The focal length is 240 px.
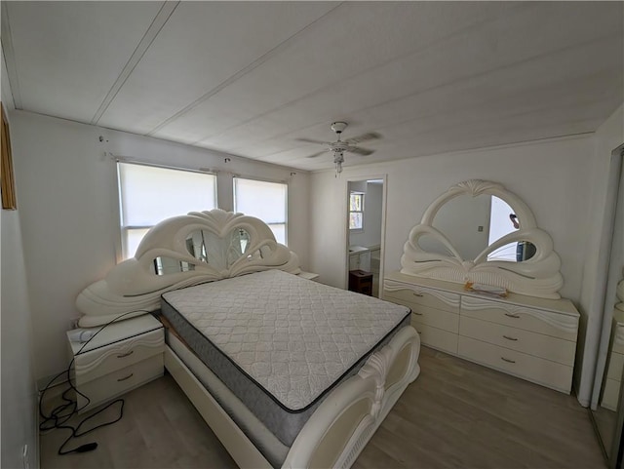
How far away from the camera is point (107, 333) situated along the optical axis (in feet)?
6.87

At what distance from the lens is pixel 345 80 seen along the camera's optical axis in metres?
1.41

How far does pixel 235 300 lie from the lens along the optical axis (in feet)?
7.72

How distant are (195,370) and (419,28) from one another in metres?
2.50

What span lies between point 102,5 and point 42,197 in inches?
81.4

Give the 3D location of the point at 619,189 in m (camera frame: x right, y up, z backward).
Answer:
(2.36, 0.34, -1.82)

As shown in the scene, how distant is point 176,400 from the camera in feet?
6.64

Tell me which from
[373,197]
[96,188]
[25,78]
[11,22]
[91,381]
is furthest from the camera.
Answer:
[373,197]

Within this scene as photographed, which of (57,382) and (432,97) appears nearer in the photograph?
(432,97)

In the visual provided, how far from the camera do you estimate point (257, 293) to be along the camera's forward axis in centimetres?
259

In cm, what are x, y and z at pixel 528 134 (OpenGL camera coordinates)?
(213, 99, -232)

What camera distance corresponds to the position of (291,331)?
1.79 meters

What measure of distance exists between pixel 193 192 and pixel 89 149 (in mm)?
1040

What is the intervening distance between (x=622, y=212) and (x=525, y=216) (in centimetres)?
81

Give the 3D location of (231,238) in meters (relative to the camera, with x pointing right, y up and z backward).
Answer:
(-1.10, -0.05, -3.22)

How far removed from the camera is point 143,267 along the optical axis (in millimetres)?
2477

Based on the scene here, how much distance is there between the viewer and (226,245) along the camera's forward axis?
3.16 m

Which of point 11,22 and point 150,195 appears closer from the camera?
point 11,22

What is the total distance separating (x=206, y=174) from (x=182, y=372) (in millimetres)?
2348

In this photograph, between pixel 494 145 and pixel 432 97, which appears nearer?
pixel 432 97

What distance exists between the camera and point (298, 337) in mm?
1697

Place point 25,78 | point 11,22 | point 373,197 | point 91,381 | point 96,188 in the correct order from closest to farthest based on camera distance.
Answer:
point 11,22 → point 25,78 → point 91,381 → point 96,188 → point 373,197

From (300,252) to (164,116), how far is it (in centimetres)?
318
